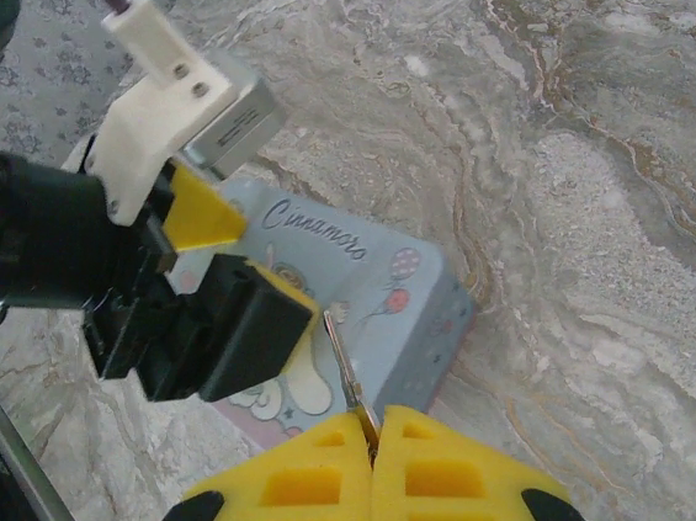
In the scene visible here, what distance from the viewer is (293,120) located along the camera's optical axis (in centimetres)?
44.4

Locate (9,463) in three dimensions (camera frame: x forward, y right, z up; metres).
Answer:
(0.442, -0.304, -0.183)

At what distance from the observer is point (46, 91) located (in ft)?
2.124

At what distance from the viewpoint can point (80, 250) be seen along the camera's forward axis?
0.598 feet

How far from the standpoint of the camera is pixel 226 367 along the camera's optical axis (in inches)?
7.74

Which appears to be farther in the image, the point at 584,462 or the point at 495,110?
the point at 495,110

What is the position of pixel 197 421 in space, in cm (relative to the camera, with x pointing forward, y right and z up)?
(36.0, -11.1, -11.9)

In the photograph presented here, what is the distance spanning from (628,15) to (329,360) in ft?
1.013

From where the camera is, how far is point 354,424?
0.085 meters

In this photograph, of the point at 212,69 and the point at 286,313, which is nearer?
the point at 212,69

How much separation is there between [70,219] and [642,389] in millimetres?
267

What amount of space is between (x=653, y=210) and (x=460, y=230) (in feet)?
0.370

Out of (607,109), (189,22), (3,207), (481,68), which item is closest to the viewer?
(3,207)

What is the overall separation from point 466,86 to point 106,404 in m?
0.393

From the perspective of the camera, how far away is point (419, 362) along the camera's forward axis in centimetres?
24.6

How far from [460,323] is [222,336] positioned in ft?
0.455

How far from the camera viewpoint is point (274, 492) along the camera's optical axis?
0.071 meters

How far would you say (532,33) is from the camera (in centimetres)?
35.2

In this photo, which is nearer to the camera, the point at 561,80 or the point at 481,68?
the point at 561,80

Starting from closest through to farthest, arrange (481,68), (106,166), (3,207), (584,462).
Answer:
1. (3,207)
2. (106,166)
3. (584,462)
4. (481,68)

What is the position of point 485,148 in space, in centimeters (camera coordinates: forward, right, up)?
(33.3, 9.7, 7.9)

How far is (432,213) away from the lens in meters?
0.333

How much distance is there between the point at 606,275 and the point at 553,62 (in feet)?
0.543
